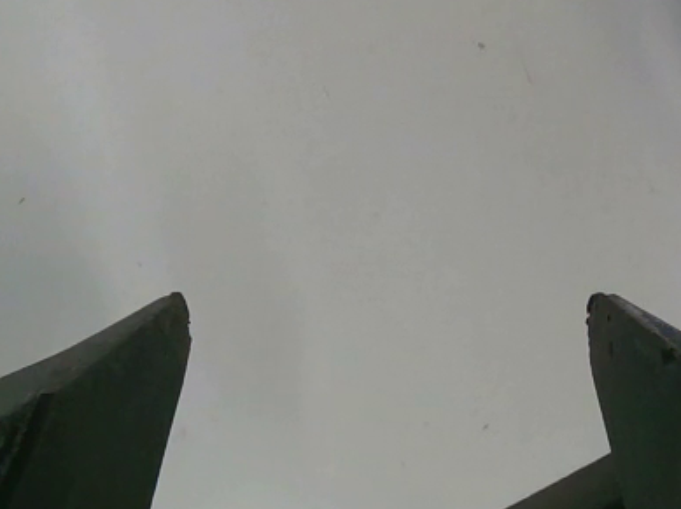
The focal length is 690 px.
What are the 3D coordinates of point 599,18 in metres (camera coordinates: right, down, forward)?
(0.168, -0.153, 0.426)

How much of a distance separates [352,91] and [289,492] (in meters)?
0.202

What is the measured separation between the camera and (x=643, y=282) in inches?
16.01

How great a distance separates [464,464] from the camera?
0.351 metres

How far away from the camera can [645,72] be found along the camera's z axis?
43.3cm

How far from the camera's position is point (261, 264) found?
33.1 centimetres

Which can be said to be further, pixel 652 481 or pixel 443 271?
pixel 443 271

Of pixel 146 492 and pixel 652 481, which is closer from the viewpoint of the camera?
pixel 652 481

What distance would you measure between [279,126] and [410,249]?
0.302ft

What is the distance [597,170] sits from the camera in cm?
40.7

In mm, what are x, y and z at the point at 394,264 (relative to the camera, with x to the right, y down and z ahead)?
(29, 5, 354)

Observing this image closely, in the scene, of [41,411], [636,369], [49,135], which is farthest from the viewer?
[49,135]

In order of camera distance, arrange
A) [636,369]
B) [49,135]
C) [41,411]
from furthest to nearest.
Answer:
[49,135] > [636,369] > [41,411]

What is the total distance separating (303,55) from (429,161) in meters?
0.087

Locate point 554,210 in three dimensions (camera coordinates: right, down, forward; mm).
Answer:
(125, -26, 392)

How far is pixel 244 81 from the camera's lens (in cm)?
34.2

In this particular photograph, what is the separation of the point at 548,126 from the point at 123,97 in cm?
23.8

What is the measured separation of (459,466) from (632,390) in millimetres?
250

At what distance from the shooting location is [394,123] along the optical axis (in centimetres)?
36.6

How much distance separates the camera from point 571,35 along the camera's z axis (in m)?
0.416

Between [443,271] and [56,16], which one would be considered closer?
[56,16]

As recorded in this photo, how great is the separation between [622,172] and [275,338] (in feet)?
0.790

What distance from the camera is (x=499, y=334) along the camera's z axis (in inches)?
14.52
